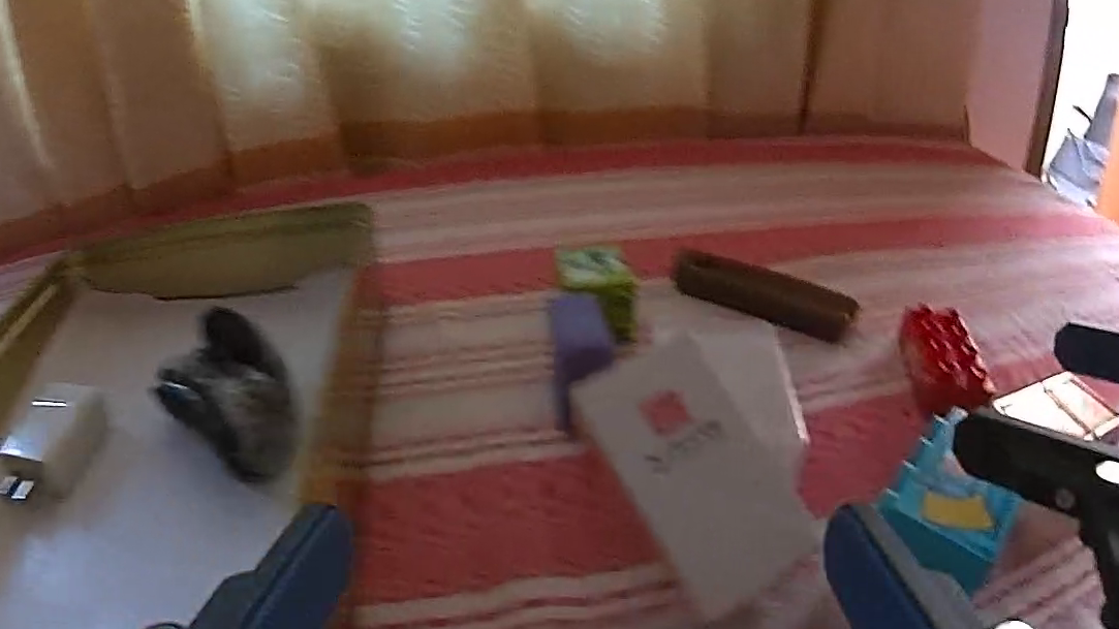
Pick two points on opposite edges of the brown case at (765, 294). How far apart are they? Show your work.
Real span ≈ 9.8 cm
Opposite edges: (672, 263), (856, 325)
Apparent span = √((856 - 672)² + (325 - 263)²) = 194 px
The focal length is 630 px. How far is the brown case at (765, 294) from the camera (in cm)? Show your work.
Distance = focal length × real span / apparent span = 630 × 9.8 / 194 = 31.8 cm
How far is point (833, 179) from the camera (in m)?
0.483
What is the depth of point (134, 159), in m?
0.391
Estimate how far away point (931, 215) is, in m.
0.433
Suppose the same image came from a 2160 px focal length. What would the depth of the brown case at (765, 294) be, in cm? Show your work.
Distance = focal length × real span / apparent span = 2160 × 9.8 / 194 = 109.1 cm
